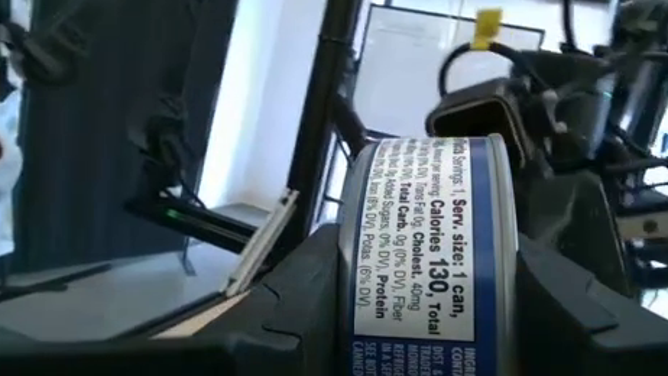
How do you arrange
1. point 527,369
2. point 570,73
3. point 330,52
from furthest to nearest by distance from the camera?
point 330,52, point 570,73, point 527,369

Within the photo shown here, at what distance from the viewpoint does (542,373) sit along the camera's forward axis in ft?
0.23

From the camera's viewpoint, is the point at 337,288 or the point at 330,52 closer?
the point at 337,288

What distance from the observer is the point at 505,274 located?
82 mm

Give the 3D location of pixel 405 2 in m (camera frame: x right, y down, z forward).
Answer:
(0.451, -1.166, 2.860)

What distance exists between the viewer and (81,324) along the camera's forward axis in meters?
2.02

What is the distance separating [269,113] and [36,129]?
1.64 metres

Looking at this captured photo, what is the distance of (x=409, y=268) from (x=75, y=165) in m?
2.36

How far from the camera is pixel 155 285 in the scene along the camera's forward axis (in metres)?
2.47

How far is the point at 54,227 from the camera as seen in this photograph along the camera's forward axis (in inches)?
85.82

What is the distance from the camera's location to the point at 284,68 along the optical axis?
3314mm

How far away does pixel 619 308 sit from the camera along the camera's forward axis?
0.210 feet

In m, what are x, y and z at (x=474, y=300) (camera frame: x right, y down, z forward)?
(0.025, 0.020, 0.082)

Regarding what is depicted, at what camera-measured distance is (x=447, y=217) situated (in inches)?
3.52

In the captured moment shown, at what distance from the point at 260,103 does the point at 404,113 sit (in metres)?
1.09

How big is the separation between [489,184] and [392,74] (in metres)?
2.94

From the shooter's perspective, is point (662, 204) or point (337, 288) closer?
point (337, 288)

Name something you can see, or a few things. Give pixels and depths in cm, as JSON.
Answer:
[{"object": "tin", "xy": [431, 262], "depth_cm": 8.6}]
